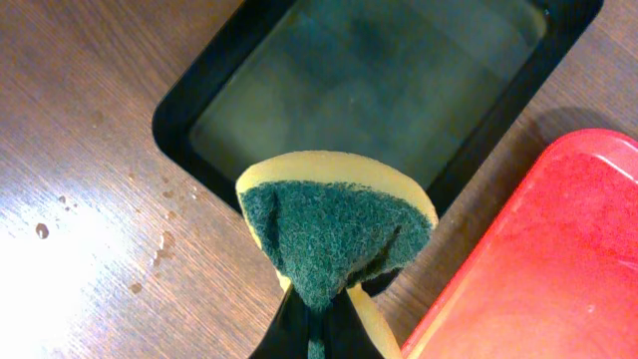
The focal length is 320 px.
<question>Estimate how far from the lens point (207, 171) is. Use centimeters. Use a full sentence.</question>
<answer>Measured from the camera, point (207, 171) is 25 cm away.</answer>
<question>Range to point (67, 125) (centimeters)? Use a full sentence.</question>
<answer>The distance between the camera and point (67, 125) comes out to 25 cm.</answer>
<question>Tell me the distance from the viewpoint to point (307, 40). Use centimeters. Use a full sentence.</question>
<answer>The depth of point (307, 40) is 25 cm.</answer>
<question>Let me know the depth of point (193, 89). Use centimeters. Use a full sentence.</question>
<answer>The range from the camera to point (193, 89) is 23 cm.</answer>
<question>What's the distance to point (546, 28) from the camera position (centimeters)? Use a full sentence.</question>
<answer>From the lens, point (546, 28) is about 25 cm away.</answer>
